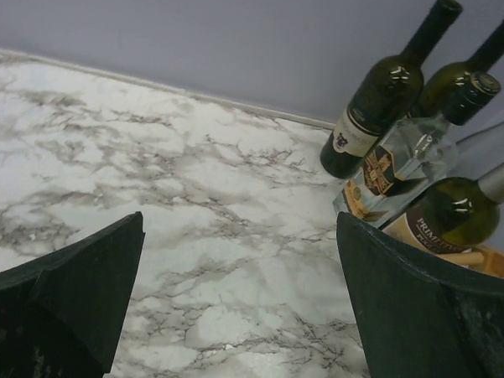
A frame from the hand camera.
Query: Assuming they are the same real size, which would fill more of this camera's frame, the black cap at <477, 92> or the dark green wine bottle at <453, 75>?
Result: the black cap
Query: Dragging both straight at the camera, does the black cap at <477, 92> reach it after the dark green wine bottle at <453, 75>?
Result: no
